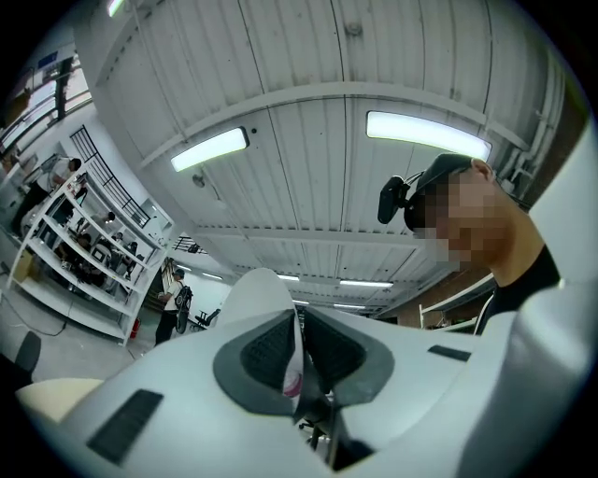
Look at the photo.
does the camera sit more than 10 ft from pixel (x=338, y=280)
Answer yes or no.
Yes
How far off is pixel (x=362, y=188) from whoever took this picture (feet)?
5.5 ft.
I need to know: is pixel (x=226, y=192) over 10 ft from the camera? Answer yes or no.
No
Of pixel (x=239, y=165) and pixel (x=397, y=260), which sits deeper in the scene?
Pixel (x=397, y=260) is further.
